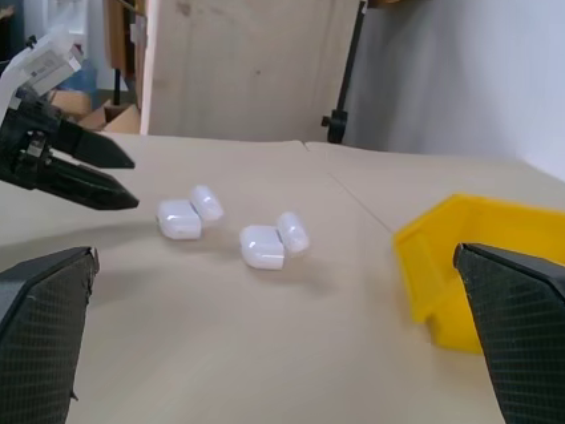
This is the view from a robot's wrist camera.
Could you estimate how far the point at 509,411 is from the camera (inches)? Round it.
Approx. 3 inches

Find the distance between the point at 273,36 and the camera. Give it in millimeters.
Approx. 1004 millimeters

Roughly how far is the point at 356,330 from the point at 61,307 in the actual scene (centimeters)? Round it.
Approx. 31 centimeters

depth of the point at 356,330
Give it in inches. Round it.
Approx. 15 inches

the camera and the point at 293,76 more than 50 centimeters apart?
Yes

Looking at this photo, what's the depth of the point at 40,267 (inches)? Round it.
Approx. 3 inches

